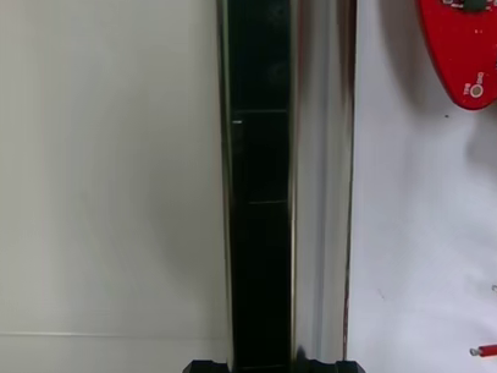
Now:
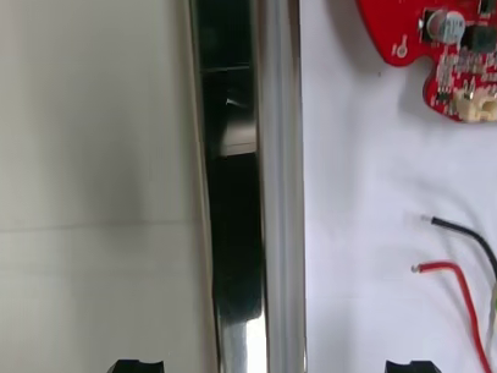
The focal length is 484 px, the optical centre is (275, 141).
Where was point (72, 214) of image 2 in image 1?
out of view
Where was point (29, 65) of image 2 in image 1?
out of view
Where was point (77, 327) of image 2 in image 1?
out of view
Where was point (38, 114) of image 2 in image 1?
out of view
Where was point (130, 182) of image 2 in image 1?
out of view
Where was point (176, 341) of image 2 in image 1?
out of view
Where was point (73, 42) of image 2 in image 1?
out of view
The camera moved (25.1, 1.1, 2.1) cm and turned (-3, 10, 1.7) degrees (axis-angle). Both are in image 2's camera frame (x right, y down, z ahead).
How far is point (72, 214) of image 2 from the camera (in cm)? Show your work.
In image 1: out of view, so can't triangulate
Depth by eye: about 12.4 cm
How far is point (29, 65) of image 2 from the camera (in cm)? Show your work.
In image 1: out of view, so can't triangulate
Depth by eye: about 11.1 cm
